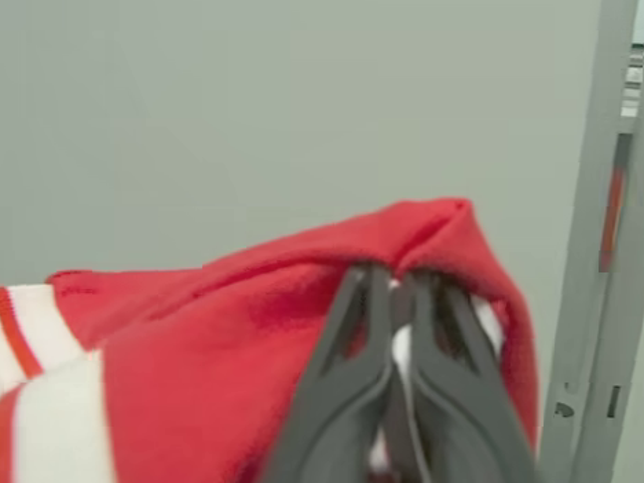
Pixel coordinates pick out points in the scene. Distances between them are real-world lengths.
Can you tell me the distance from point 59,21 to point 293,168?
0.714ft

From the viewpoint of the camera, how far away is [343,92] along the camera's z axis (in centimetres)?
55.8

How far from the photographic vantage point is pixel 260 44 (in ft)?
1.801

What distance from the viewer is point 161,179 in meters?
0.586

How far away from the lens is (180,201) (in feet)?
1.940

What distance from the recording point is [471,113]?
55.9 cm

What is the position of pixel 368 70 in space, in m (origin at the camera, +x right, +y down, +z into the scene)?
(0.039, -0.141, 0.552)

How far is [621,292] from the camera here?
1.963 ft

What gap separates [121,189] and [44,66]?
11.4 centimetres

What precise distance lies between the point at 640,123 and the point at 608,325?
18.8 cm

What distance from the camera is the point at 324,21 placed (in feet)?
1.778

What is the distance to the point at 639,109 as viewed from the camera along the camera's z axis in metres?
0.552

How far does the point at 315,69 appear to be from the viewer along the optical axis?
1.816ft

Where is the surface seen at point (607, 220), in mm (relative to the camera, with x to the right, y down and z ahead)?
(254, -19, 580)

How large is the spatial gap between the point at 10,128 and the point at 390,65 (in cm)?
31.9

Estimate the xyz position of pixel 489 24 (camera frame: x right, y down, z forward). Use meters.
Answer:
(0.136, -0.177, 0.537)
